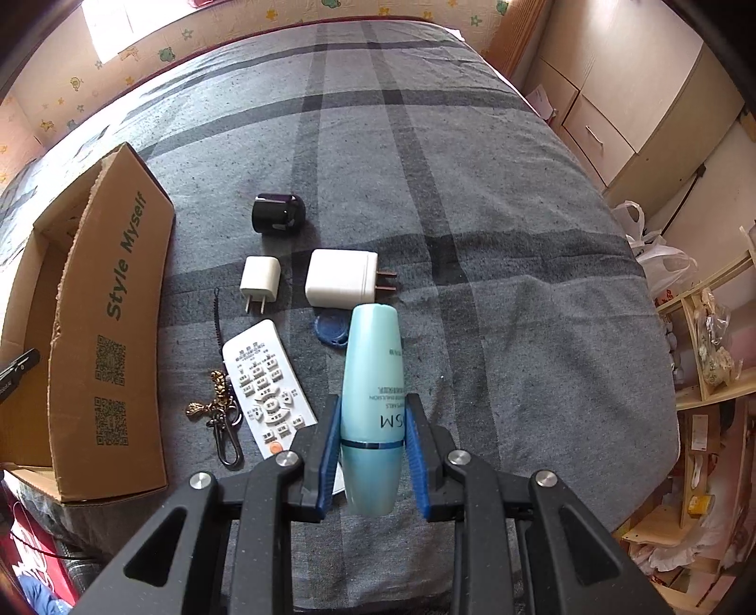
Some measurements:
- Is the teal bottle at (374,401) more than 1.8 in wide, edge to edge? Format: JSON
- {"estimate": false}
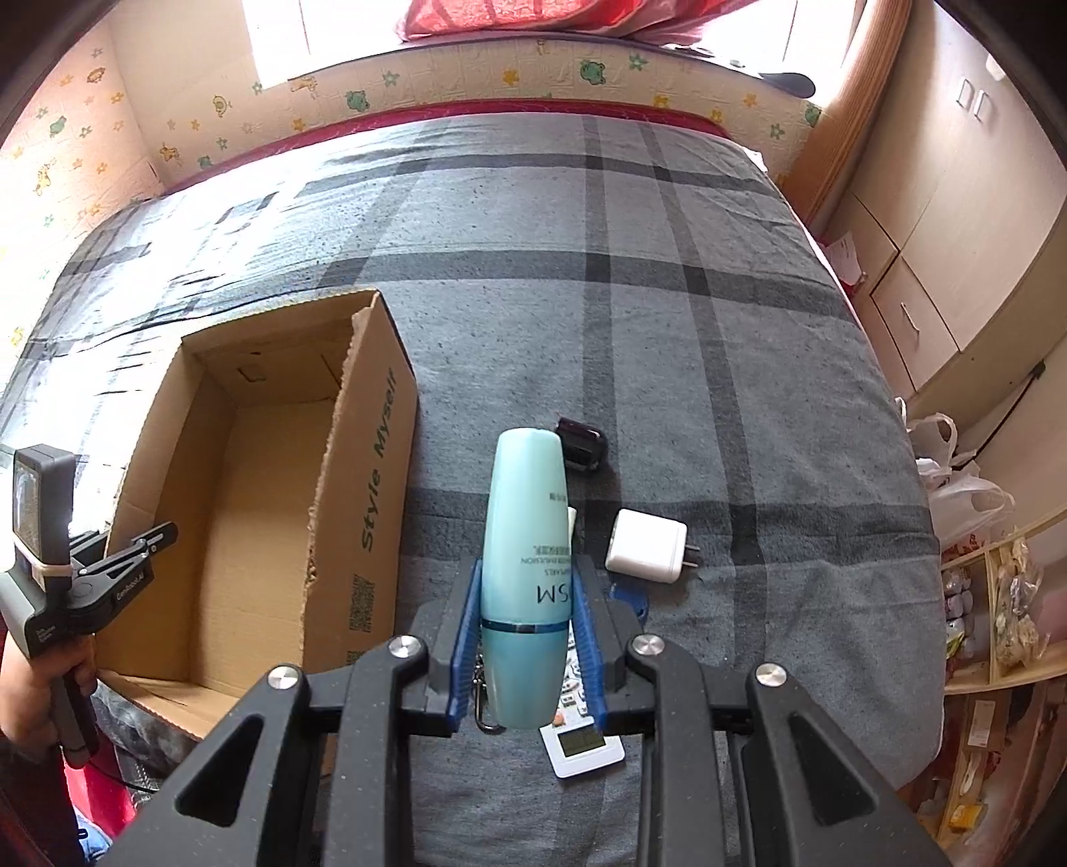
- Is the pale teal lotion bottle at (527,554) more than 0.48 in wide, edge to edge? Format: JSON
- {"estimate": true}
